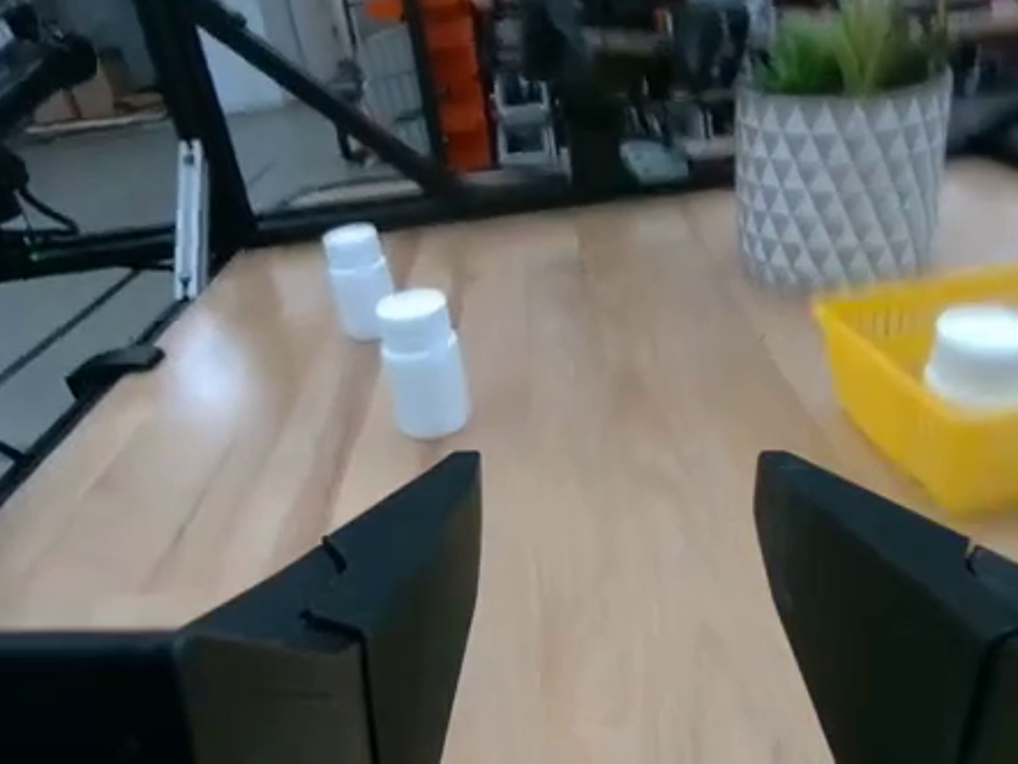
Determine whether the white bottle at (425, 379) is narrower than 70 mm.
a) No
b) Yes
b) Yes

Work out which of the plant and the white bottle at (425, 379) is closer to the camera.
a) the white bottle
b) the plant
a) the white bottle

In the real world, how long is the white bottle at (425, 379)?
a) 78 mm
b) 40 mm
a) 78 mm

